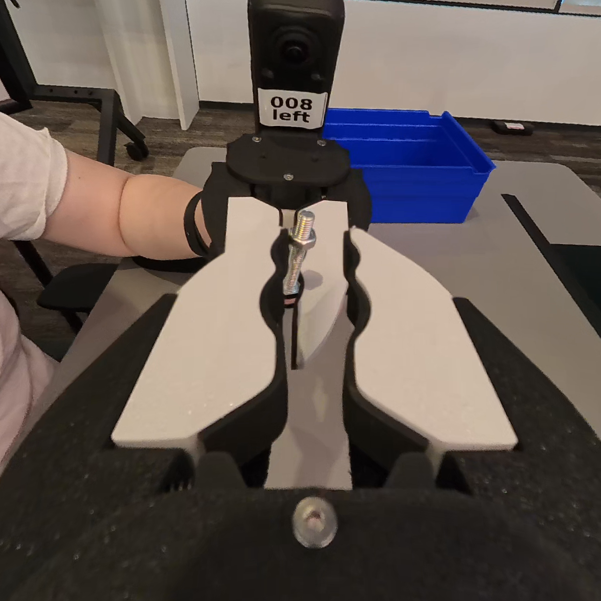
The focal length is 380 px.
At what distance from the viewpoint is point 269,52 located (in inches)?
6.85

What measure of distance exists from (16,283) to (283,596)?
70.48 inches

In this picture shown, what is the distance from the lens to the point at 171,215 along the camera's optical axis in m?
0.393

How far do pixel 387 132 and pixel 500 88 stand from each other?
8.725 ft

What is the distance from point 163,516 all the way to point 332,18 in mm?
190

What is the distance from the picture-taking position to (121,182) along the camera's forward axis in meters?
0.423

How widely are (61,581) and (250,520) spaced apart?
0.022m

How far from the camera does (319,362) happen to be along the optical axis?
0.394 m

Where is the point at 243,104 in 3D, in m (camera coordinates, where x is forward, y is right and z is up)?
(2.738, -0.431, 1.506)

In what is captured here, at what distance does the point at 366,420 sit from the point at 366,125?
669mm

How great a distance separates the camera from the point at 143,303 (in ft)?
1.457

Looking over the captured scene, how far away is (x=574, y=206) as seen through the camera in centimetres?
61.0

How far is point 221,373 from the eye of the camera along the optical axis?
0.076 meters

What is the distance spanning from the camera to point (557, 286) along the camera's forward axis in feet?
1.561

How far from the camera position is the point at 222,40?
2401mm

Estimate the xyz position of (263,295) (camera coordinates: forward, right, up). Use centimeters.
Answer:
(9.5, -0.9, 0.2)

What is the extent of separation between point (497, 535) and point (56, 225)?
0.450m

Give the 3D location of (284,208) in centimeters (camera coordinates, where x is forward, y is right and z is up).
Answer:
(21.3, -0.9, 5.5)
